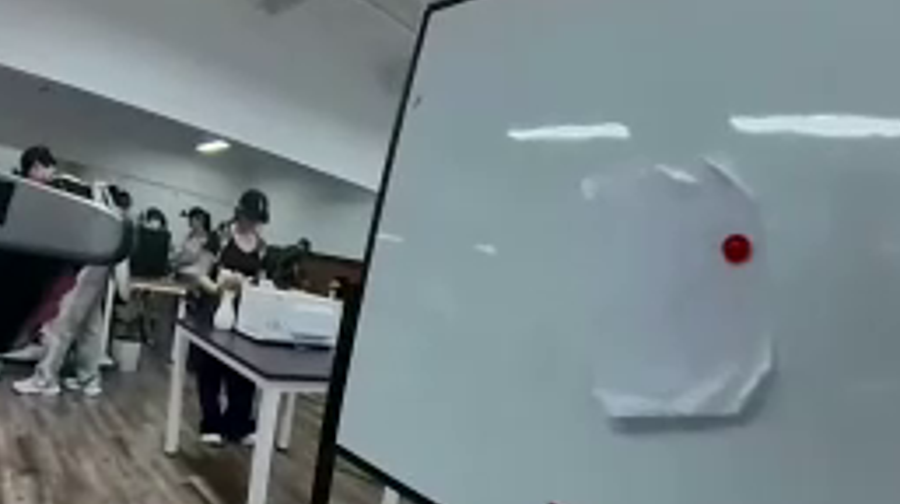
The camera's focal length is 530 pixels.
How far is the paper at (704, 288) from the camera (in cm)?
63.4
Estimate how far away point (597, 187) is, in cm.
68.2
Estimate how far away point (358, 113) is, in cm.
513.3
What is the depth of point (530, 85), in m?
0.786
